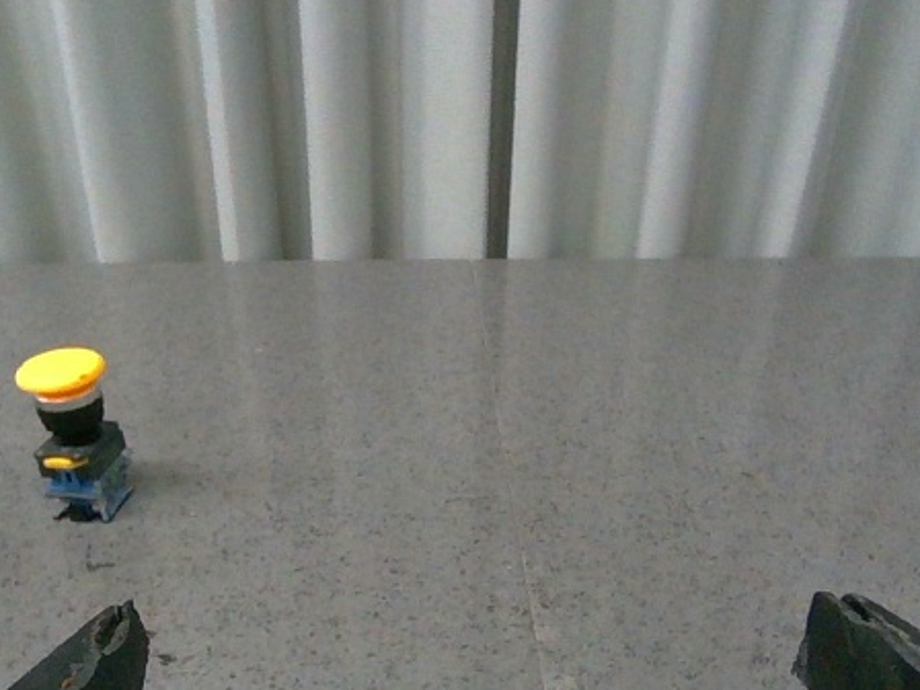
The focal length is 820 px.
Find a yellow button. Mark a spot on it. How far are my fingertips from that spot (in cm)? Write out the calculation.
Where the fingertips would meet: at (449, 624), depth ≈ 10.0 cm
Yellow button: at (58, 374), depth ≈ 35.5 cm
Forward = object depth - fingertip depth = 35.5 - 10.0 = 25.5 cm
Right of the fingertips ≈ -15.0 cm
Down from the fingertips ≈ -5.1 cm
Distance = sqrt(forward^2 + right^2 + down^2) = sqrt(25.5^2 + (-15.0)^2 + (-5.1)^2) = 30.0 cm
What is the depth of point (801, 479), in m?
0.414
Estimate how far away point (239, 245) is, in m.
0.740
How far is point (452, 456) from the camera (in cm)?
43.7
